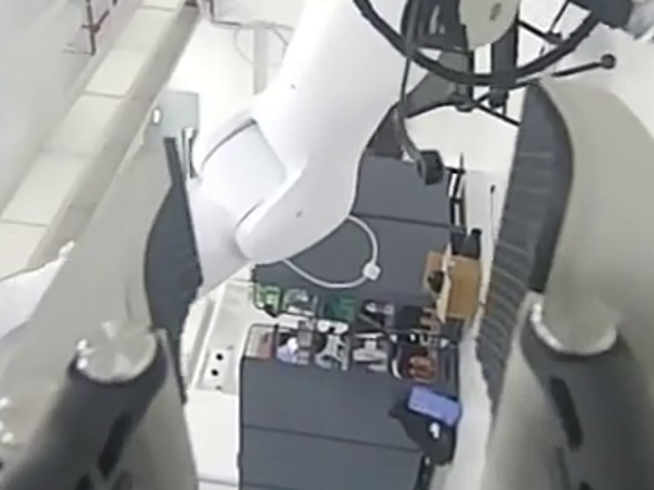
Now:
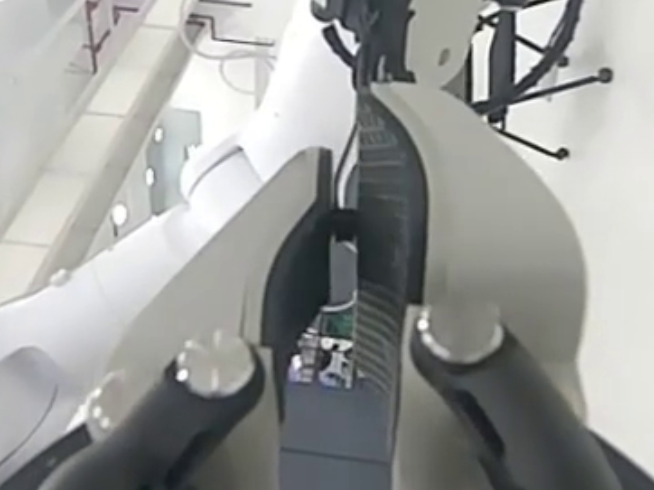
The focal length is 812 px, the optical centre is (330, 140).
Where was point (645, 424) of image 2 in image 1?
hidden
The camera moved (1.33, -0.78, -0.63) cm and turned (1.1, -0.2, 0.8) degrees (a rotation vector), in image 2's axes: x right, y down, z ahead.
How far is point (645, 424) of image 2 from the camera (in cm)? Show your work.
In image 1: hidden, so can't triangulate
Depth ≈ 233.5 cm
